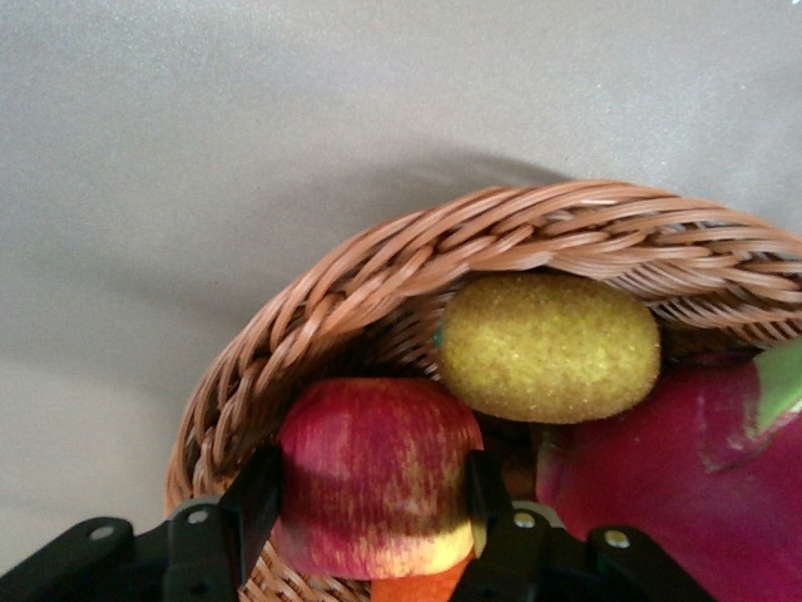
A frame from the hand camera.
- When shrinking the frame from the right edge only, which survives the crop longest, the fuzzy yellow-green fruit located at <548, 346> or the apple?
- The apple.
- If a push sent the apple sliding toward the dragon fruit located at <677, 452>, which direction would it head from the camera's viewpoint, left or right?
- Right.
